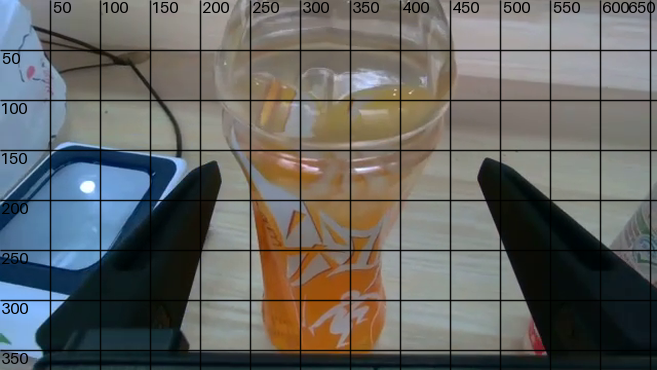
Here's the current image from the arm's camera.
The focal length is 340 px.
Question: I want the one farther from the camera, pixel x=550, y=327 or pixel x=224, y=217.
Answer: Pixel x=224, y=217.

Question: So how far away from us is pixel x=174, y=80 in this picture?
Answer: 432 mm.

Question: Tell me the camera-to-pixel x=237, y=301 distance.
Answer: 224 mm.

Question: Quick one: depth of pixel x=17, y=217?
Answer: 189 mm.

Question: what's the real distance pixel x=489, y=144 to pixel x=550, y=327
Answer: 291 mm.

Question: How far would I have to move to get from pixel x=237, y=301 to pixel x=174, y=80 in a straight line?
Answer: 327 mm.

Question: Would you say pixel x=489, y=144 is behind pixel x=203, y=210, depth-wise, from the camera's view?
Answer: Yes.

